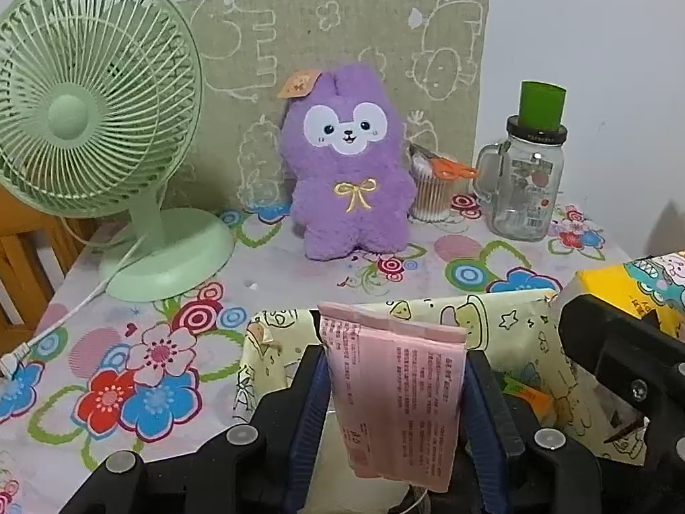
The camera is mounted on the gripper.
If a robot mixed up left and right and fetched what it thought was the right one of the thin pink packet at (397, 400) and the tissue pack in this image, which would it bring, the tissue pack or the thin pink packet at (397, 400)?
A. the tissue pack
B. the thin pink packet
B.
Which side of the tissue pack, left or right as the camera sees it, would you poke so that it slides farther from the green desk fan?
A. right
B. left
B.
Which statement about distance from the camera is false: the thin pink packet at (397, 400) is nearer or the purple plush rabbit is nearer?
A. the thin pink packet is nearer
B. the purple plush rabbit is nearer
B.
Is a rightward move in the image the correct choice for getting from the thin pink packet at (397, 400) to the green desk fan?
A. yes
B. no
B.
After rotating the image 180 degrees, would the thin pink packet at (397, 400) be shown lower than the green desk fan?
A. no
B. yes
A.
